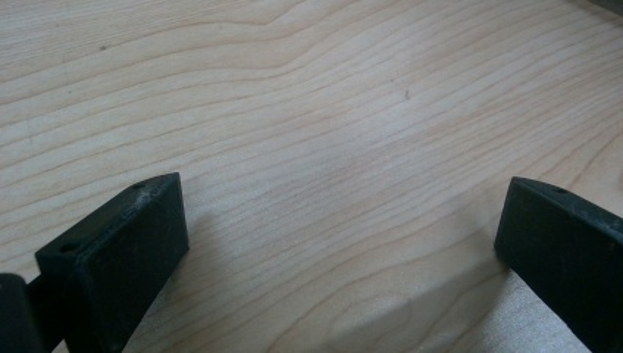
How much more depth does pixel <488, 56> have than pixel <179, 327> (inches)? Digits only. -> 1.7
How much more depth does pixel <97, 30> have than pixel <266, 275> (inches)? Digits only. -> 1.6
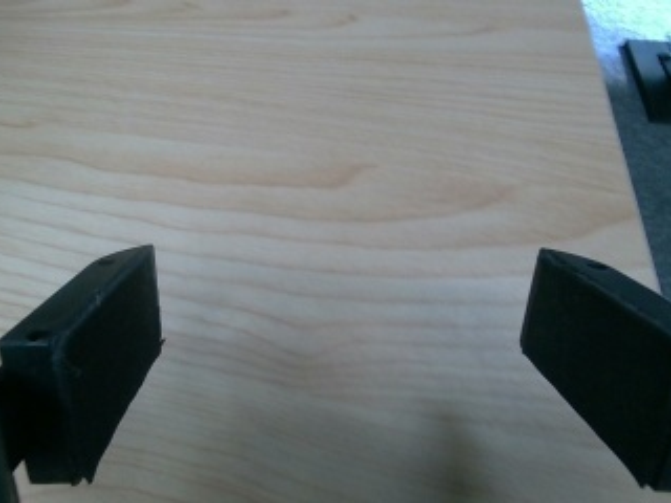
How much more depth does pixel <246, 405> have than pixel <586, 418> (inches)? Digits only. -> 1.4
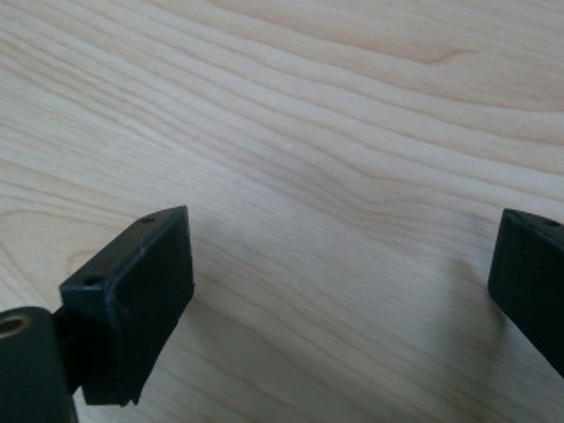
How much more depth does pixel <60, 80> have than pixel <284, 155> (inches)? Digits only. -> 0.8
